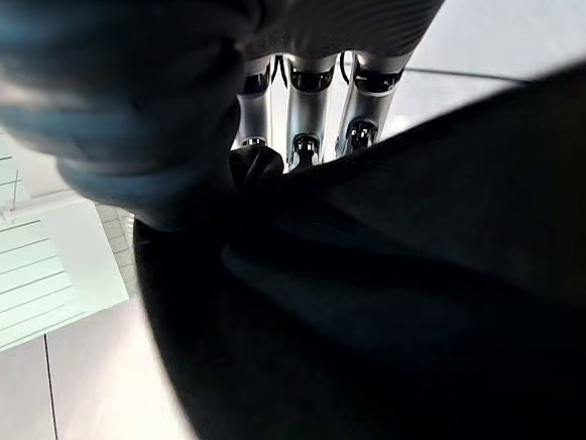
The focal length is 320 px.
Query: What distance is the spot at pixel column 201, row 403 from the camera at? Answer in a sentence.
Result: It's about 59 mm away.
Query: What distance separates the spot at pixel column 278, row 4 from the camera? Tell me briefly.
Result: Roughly 66 mm from the viewpoint.
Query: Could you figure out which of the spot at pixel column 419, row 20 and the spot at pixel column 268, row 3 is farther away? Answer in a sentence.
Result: The spot at pixel column 419, row 20 lies farther out.
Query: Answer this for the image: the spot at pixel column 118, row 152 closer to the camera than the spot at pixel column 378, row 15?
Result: yes
